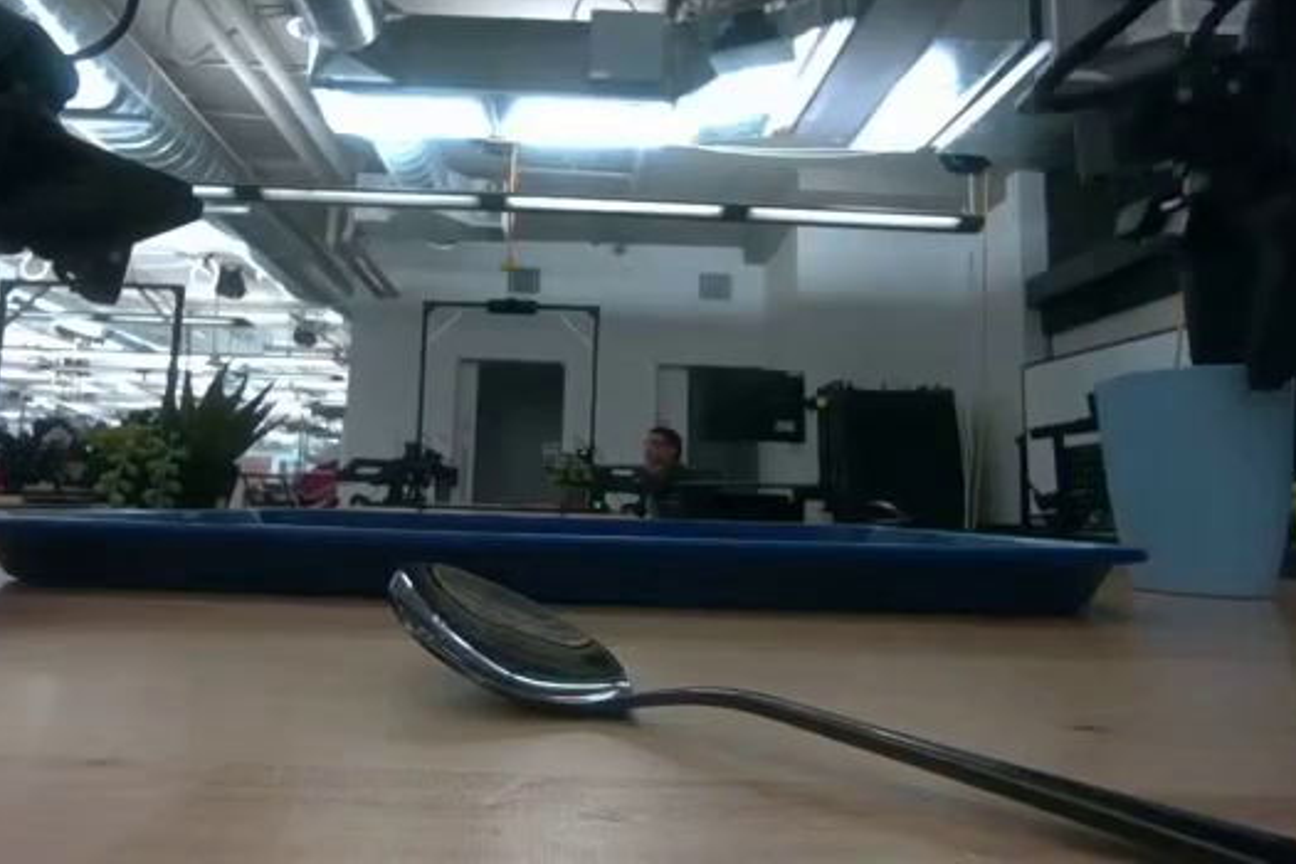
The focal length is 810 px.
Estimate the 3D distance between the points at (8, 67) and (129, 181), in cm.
8.8
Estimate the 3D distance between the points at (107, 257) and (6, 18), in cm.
12.8
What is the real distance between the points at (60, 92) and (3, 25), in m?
0.044
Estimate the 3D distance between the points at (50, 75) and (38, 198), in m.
0.097
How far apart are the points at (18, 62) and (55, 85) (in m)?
0.026
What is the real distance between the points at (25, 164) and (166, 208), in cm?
5.9
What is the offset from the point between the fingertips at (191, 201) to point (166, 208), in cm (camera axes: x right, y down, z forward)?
-0.8, 0.6, -0.7
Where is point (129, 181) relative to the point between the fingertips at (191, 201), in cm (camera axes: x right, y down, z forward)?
-2.1, -0.5, -1.6
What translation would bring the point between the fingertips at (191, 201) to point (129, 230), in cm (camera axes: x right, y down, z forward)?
-3.1, 1.4, 0.2
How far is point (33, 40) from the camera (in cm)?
39.3
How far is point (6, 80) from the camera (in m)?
0.389
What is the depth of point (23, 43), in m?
0.388
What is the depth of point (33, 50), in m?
0.395
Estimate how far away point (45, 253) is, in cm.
41.5
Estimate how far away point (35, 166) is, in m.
0.369
